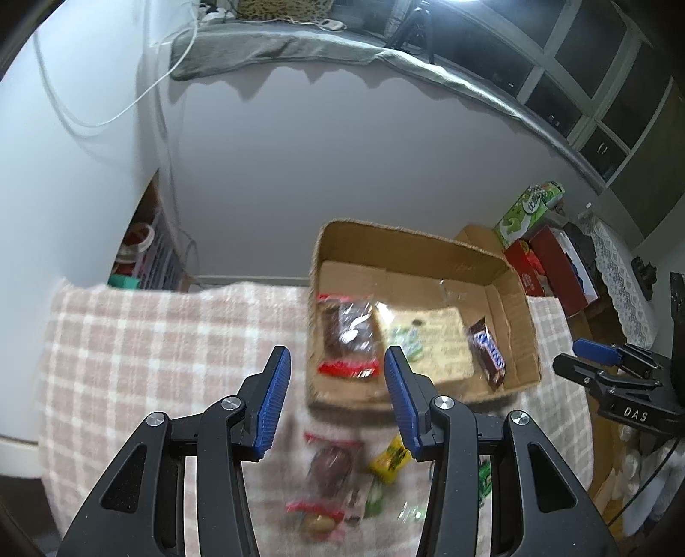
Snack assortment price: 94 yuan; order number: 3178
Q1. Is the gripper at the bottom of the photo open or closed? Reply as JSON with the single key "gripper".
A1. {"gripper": "open"}

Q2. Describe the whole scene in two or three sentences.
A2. A black gripper with blue finger pads reaches over a table covered with a checked cloth. An open cardboard box on the table holds several packaged snacks, and more small packets lie on the cloth in front of it. Behind the table are a pale wall and a window with dark panes, and part of another gripper shows at the right.

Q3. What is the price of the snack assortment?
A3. The snack assortment costs 94 yuan.

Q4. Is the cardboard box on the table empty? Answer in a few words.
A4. No, it holds packaged items.

Q5. What's the camera's distance to the spot at pixel (x=442, y=303), in cm?
A5. It's roughly 30.6 centimeters from the lens.

